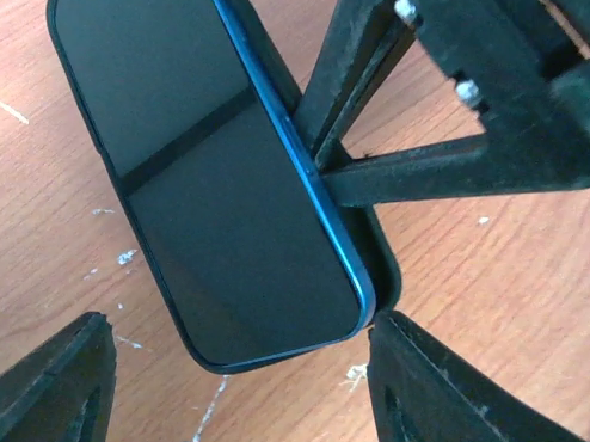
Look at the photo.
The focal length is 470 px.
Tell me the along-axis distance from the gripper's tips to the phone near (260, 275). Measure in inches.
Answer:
1.5 in
